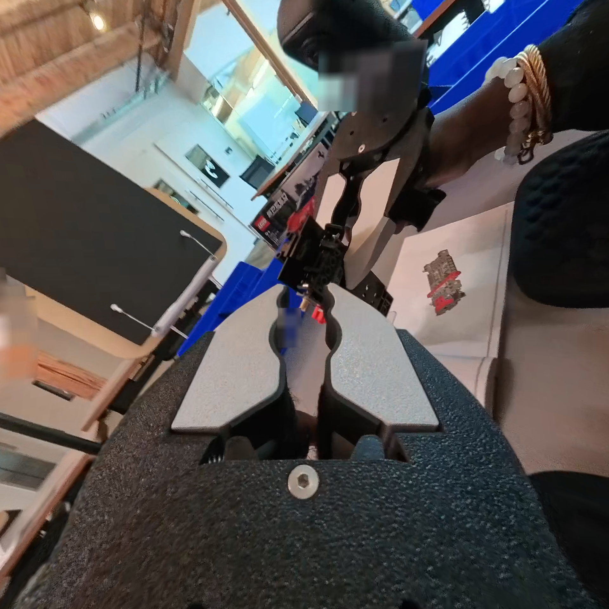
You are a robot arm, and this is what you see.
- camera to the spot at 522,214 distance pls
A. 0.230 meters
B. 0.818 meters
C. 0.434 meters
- A
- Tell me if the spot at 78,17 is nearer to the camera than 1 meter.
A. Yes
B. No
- B
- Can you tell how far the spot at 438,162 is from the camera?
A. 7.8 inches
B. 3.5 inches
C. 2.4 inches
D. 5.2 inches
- A
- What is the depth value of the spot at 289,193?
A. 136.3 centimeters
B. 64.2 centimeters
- B
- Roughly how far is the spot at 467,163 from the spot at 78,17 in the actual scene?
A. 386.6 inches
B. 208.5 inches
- B
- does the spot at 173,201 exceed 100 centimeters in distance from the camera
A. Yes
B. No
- B
